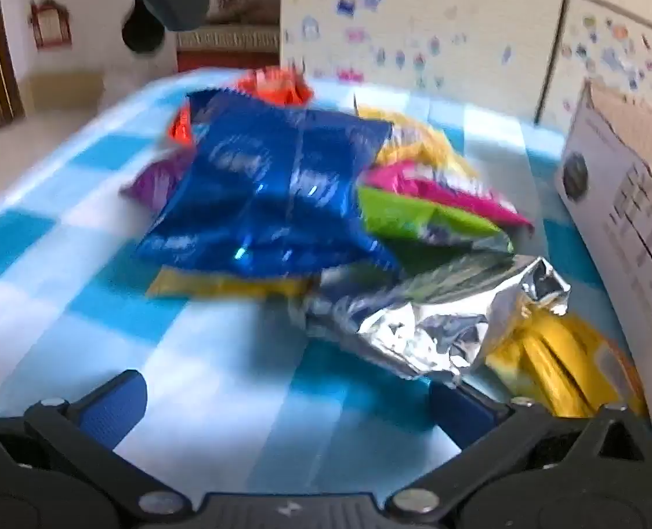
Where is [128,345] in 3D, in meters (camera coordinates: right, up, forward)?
(-0.078, -0.032, 0.157)

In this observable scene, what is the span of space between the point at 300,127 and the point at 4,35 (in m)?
1.24

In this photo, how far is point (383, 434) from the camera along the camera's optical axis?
0.14 meters

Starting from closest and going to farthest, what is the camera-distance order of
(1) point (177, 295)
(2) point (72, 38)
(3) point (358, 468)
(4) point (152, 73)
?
1. (3) point (358, 468)
2. (1) point (177, 295)
3. (4) point (152, 73)
4. (2) point (72, 38)

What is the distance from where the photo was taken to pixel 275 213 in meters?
0.13

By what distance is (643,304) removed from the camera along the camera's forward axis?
0.16m

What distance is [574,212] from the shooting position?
0.24 metres

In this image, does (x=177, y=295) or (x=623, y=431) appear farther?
(x=177, y=295)

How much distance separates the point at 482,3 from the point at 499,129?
116 mm

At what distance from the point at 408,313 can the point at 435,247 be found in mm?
46

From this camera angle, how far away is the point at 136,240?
0.20 metres

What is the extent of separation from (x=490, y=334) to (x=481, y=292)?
1.4cm

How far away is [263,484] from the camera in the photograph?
122 mm

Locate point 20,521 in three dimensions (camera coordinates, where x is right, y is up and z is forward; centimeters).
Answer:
(-4.1, -3.5, 4.0)

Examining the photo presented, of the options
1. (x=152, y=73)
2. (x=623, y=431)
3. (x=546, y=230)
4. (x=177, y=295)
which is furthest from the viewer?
(x=152, y=73)

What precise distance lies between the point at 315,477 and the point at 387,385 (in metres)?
0.04

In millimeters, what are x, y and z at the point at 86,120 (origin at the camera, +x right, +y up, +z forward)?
(-609, 379, 945)

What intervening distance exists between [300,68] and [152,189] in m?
0.25

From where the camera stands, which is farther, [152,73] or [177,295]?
[152,73]

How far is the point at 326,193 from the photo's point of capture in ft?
0.44

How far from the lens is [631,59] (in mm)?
297

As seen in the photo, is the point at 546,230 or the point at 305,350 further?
the point at 546,230

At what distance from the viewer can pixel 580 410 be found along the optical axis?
132 mm
